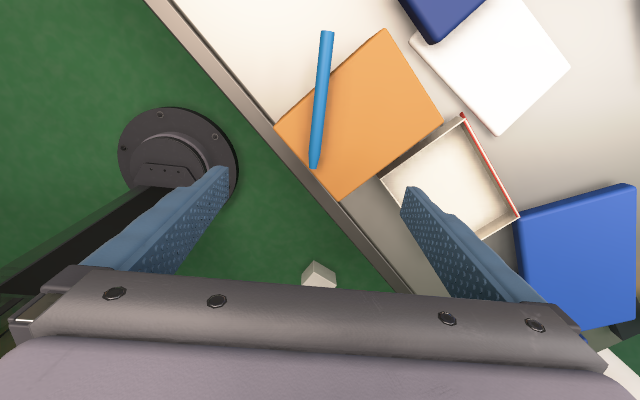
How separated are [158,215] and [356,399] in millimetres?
110

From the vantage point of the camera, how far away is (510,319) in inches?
2.97

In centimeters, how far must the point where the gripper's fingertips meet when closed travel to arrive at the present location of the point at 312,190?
29.9

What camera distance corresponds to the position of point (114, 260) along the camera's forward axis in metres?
0.093

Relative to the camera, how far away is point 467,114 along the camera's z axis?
46.3cm

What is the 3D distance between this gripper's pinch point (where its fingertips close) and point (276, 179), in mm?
1065

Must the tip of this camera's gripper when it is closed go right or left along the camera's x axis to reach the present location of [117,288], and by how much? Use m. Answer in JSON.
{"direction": "left", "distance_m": 0.047}

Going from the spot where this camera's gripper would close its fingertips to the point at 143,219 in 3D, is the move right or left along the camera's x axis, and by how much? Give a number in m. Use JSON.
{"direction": "left", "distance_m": 0.073}

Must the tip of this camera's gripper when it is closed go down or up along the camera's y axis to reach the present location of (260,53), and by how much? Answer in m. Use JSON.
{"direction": "up", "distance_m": 0.212}

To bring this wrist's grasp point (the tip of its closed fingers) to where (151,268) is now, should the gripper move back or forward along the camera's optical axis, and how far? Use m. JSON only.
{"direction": "back", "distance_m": 0.103}

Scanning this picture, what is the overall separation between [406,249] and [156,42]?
3.707 ft

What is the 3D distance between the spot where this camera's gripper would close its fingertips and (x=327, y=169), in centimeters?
18.4

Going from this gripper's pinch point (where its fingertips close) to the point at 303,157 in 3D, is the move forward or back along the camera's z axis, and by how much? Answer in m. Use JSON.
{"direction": "forward", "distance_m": 0.173}

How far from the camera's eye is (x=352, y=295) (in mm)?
77

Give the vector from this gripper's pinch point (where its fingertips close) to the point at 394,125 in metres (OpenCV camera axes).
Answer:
(0.099, -0.091, 0.160)

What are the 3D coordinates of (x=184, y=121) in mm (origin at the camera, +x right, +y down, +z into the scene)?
(-529, -306, 1101)

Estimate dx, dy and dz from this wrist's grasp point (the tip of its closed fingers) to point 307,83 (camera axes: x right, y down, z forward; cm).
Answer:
(-1.8, -17.5, 22.9)

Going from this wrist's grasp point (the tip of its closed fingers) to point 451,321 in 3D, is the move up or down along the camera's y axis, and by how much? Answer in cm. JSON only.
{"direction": "down", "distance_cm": 3.7}

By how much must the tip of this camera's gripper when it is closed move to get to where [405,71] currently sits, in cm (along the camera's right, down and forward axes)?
(10.6, -15.0, 13.5)

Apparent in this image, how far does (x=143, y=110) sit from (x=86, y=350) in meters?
1.316
